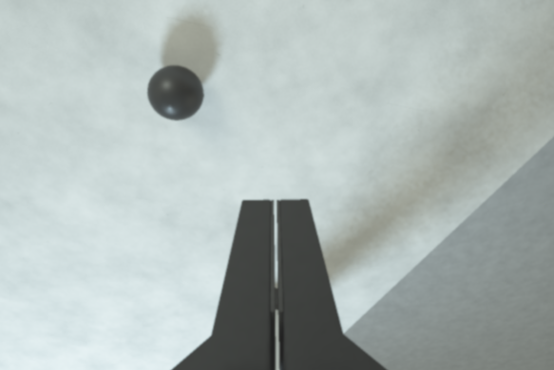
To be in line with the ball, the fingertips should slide 6.6 cm to the left.
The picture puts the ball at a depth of 22.1 cm.
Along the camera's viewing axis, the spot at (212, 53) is 24.5 cm out.
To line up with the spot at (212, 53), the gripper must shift left.
